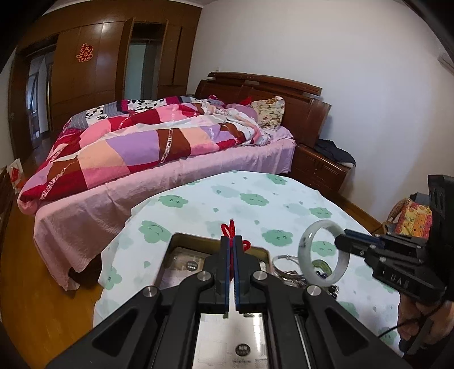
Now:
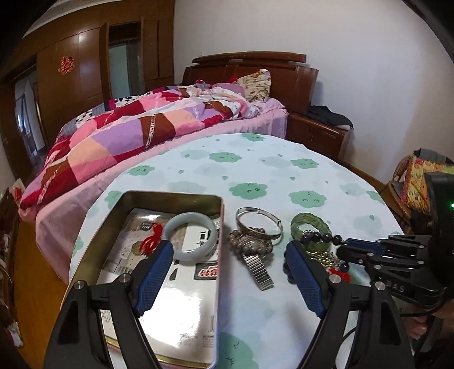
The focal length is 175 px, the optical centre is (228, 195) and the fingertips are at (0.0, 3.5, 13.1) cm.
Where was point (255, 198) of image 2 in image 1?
[284, 245]
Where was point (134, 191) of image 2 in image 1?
[183, 233]
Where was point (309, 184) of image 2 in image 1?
[324, 234]
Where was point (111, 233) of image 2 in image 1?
[161, 274]
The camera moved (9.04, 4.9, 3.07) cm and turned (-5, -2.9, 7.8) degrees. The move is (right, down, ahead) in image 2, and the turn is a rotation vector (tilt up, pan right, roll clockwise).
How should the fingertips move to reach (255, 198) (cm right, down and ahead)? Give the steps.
Same point in image 1: (284, 245)
Lens distortion: too large to triangulate
Depth by eye ≈ 29.1 cm
Right of the camera = (x - centre x) * depth / focal length = (255 - 228) * 29.1 / 175 = 4.5 cm
Down from the camera = (y - centre y) * depth / focal length = (198 - 195) * 29.1 / 175 = 0.5 cm
Offset = (right, down, depth) - fingertips = (4.5, 0.5, 29.1) - (0.0, 3.5, 13.1) = (4.5, -3.0, 16.0) cm
Is that point where the fingertips would close? no
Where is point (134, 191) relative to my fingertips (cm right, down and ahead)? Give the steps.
Same point in image 1: (183, 233)
Lens distortion: too large to triangulate
Depth by eye ≈ 22.9 cm
Right of the camera ≈ -13.8 cm
Down from the camera ≈ -0.6 cm
Offset = (right, down, depth) - fingertips = (-13.8, -0.6, 22.9) - (0.0, 3.5, 13.1) = (-13.8, -4.1, 9.8) cm
Is that point where the fingertips would close? no
